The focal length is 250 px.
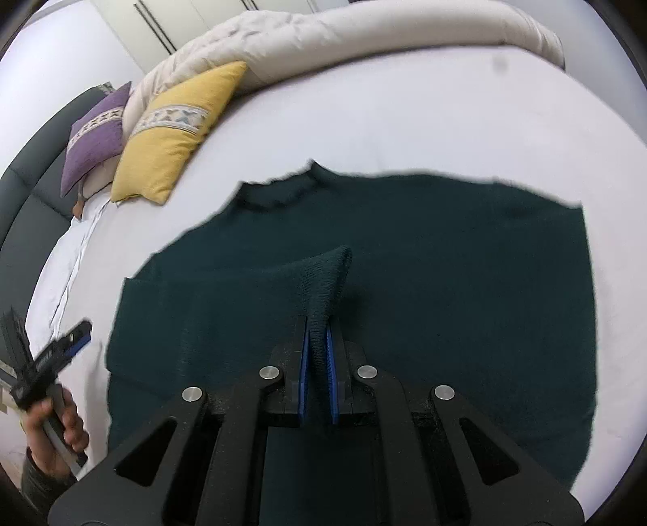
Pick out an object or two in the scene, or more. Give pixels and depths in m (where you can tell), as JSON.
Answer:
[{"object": "dark green sweater", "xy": [445, 263], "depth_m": 0.150}, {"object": "white bed sheet", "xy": [404, 121]}]

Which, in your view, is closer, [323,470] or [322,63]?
[323,470]

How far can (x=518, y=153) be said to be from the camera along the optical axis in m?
0.180

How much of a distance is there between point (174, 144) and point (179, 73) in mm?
357

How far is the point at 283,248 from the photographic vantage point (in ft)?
0.697

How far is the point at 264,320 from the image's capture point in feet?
0.569

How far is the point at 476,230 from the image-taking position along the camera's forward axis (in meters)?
0.158

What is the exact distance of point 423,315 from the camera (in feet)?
0.453

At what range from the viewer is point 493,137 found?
20.2cm

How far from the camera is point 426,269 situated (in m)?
0.154

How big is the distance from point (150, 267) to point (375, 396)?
0.338 meters

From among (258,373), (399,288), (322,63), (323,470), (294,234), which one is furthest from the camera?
(322,63)

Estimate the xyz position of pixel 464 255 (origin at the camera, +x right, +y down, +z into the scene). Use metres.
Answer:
(0.098, -0.004, 0.148)

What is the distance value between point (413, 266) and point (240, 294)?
0.449 ft

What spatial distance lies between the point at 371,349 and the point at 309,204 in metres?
0.148

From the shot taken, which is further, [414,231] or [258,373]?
[414,231]

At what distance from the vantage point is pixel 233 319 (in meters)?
0.186

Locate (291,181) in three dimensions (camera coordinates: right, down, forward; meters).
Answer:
(-0.031, -0.087, 0.260)
